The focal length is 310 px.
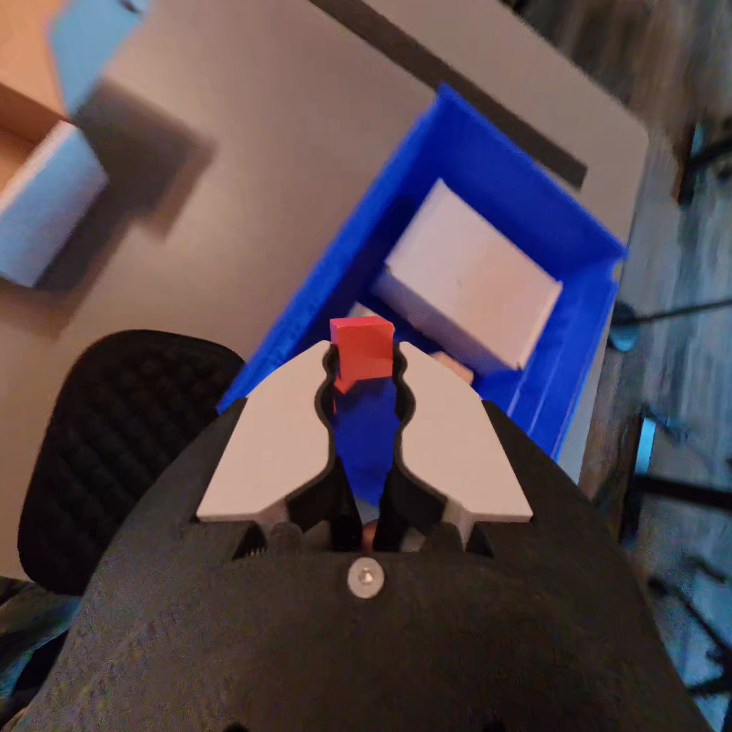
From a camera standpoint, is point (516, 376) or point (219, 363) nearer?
point (219, 363)

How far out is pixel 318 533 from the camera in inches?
9.81

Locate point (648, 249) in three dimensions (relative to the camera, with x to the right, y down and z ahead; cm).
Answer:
(143.2, -59.3, 155.7)

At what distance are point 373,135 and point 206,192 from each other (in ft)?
0.603

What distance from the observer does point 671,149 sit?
1.709 meters

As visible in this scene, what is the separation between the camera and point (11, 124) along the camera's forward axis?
22.2 cm

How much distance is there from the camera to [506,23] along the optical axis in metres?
0.407

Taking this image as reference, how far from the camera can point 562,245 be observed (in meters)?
0.290

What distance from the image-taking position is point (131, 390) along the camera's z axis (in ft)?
0.721

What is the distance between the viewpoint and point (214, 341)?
0.845ft

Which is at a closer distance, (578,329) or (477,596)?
(477,596)

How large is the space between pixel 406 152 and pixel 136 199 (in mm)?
221

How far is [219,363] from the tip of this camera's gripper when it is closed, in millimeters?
149

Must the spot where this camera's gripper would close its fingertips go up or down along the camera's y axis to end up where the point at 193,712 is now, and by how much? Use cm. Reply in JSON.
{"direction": "down", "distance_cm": 5.0}

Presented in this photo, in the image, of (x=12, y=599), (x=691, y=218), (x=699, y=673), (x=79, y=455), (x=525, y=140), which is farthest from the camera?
(x=691, y=218)

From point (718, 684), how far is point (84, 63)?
2217 millimetres

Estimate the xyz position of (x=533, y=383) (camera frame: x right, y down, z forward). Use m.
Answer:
(0.148, 0.015, 0.271)

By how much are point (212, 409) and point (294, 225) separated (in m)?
0.182

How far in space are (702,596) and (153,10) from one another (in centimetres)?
249.3

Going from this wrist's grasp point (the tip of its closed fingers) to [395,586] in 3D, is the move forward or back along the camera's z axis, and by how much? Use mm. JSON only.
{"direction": "back", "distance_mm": 96}

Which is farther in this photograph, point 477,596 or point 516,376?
point 516,376

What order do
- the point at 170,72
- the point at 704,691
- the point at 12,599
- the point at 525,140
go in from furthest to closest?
the point at 704,691 > the point at 525,140 > the point at 170,72 > the point at 12,599

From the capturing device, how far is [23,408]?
216mm

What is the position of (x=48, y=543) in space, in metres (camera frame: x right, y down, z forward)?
(-0.203, 0.114, 0.197)

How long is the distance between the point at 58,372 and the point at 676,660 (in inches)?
90.23

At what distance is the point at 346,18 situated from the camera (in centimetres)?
33.3

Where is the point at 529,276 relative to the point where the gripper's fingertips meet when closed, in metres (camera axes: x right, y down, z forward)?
(0.155, -0.077, 0.146)
